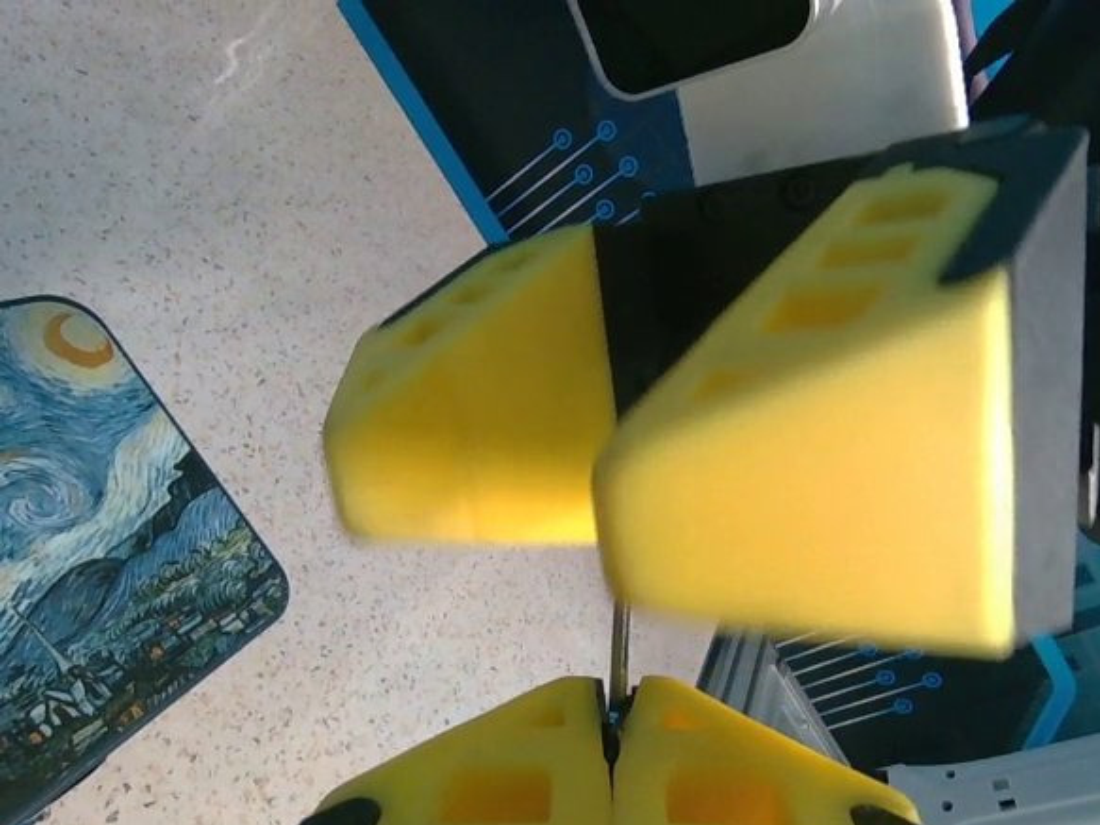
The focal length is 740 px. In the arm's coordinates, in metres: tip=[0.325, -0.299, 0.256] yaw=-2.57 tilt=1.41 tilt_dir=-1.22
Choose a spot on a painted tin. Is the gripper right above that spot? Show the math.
Painted tin: pixel (112, 529)
Spot straight below the gripper: (613, 721)
Error right in the image ≈ -0.034 m
Error up in the image ≈ 0.098 m
Image right, in the arm's axes = (cos(yaw), sin(yaw)) = (cos(-2.57), sin(-2.57)) = (-0.841, -0.541)
Image up, in the arm's axes = (-sin(yaw), cos(yaw)) = (0.541, -0.841)
Move = error right · image right + error up · image up = -0.034 · (-0.841, -0.541) + 0.098 · (0.541, -0.841) = (0.082, -0.064) m
New position = tip + move = (0.325, -0.299) + (0.082, -0.064) = (0.407, -0.363) m
Length of the move = √(0.082² + (-0.064)²) = 0.104 m
Lined up (within 0.02 m)? 0.104 ≥ 0.02, so no
